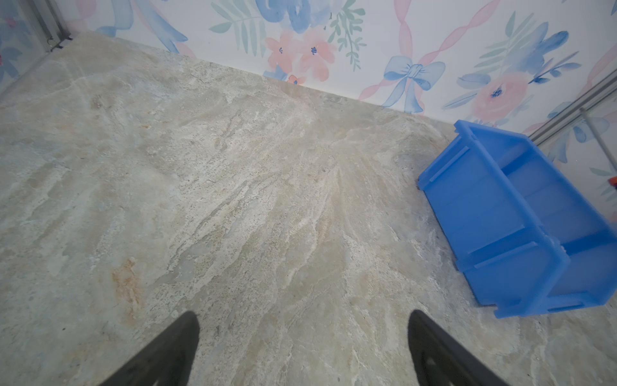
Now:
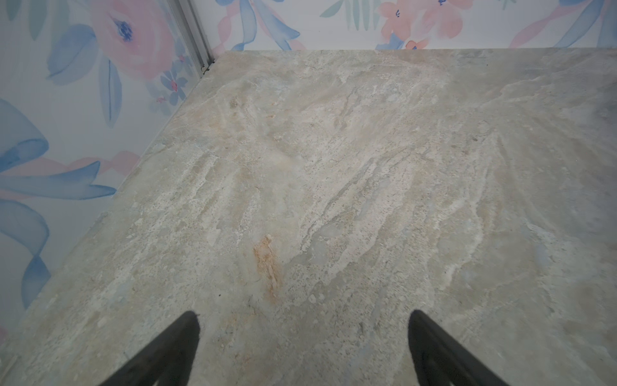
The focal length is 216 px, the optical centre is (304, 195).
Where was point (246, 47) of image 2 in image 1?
[118, 34]
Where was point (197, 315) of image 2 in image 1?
[29, 356]
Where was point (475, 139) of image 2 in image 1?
[324, 170]
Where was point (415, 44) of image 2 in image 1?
[295, 79]
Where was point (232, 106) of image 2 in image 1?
[94, 107]
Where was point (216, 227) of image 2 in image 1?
[62, 253]
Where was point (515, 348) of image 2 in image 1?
[322, 321]
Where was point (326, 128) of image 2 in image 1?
[207, 148]
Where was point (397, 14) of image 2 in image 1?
[280, 51]
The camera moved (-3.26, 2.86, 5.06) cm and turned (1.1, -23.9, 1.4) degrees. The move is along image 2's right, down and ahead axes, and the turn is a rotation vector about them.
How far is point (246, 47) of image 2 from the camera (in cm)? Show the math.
In image 1: (118, 34)
Lens distortion: small, but non-square pixels can throw off triangulation
Depth ≈ 45.5 cm
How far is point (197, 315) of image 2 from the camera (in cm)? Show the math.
In image 1: (29, 356)
Lens distortion: small, but non-square pixels can throw off triangulation
Depth ≈ 17.6 cm
